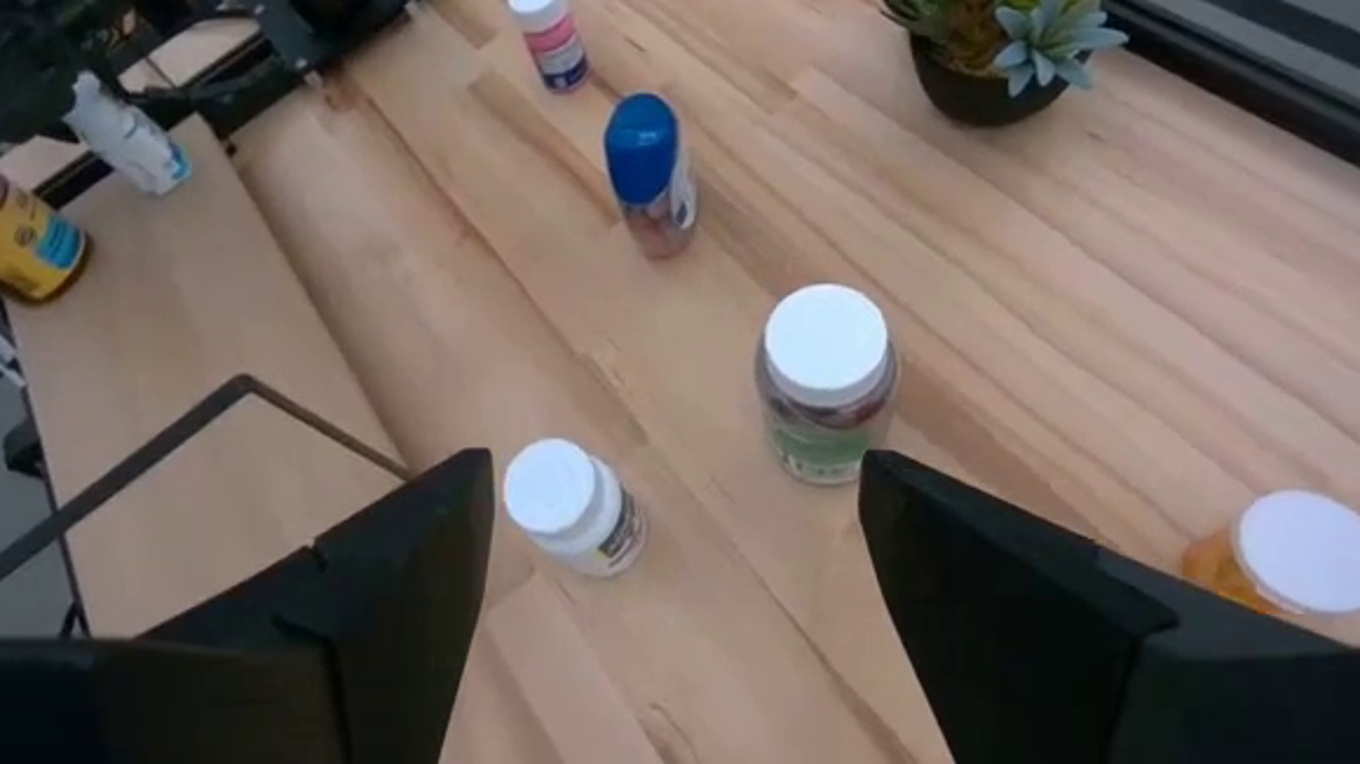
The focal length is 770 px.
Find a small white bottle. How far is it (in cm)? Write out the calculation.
Location: (568, 505)
Edge pixels: (538, 545), (611, 472)
Apparent size = √((611 − 538)² + (545 − 472)²) = 103 px
Physical size ≈ 4.6 cm
Distance from the camera = focal length × physical size ÷ apparent size = 770 × 4.6 ÷ 103 = 34.4 cm
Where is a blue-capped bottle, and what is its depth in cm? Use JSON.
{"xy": [648, 165], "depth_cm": 42.2}
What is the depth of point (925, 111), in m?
0.494
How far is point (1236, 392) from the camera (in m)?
0.374
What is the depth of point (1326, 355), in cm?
37.2
